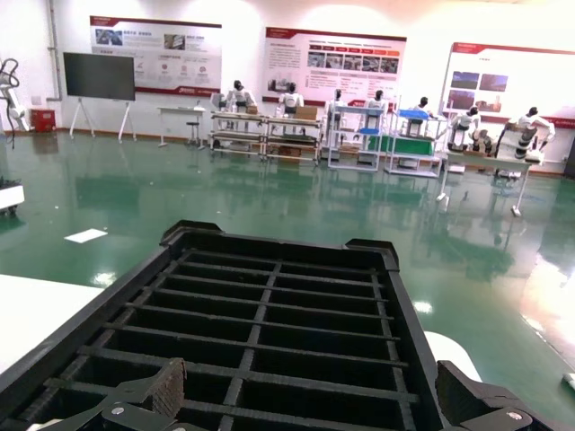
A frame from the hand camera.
* **pixel (285, 59) rearward offset from pixel (528, 323):** 3.96 meters.
* **distance from camera to pixel (496, 359):** 1.65 meters.
* **lens-to-pixel (113, 79) distance:** 5.87 meters.
